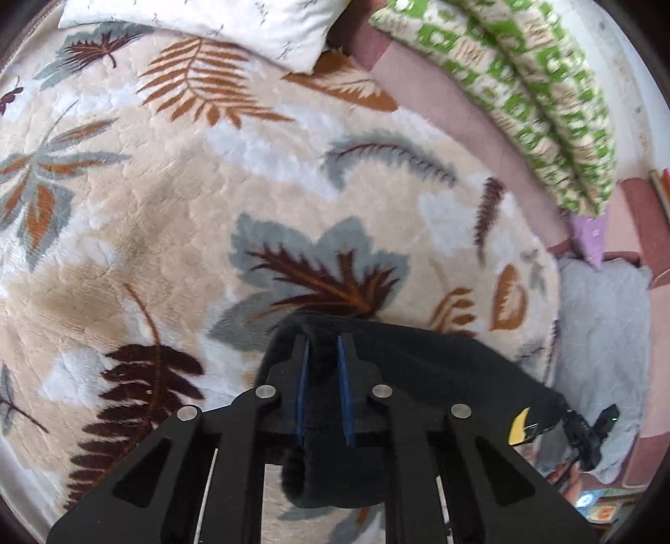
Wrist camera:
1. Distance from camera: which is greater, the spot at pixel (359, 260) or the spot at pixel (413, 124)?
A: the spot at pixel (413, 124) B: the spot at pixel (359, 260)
A: the spot at pixel (413, 124)
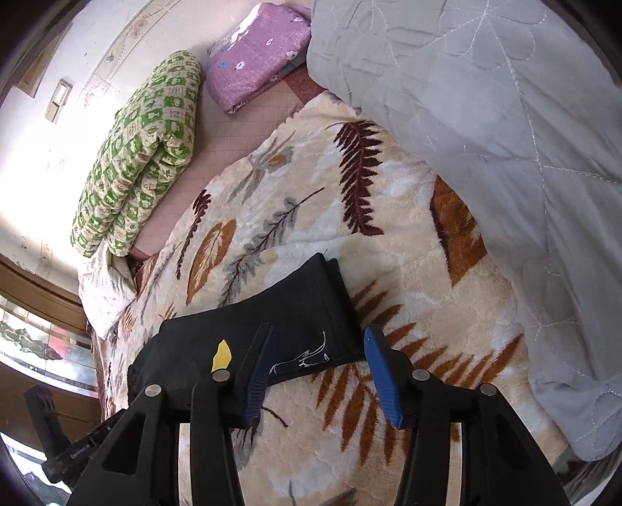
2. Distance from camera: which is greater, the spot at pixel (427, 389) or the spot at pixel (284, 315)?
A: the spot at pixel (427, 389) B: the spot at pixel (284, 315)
B: the spot at pixel (284, 315)
